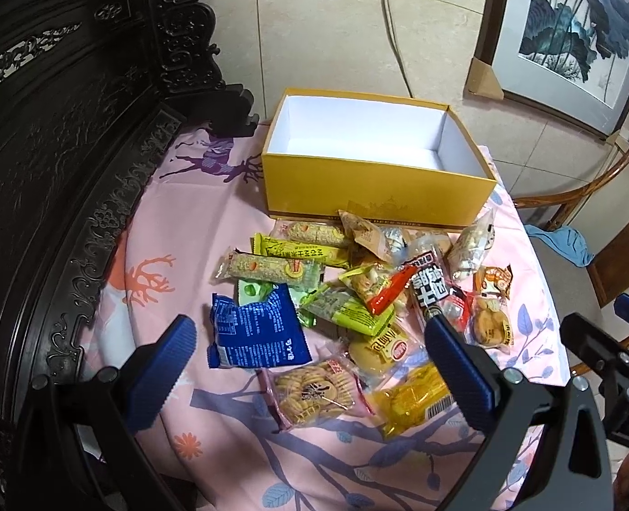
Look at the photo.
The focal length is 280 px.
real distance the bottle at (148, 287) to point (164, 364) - no bottle in view
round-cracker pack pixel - (311, 391)
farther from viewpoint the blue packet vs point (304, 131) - point (304, 131)
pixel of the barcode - (440, 406)
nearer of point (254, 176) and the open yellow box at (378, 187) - the open yellow box at (378, 187)
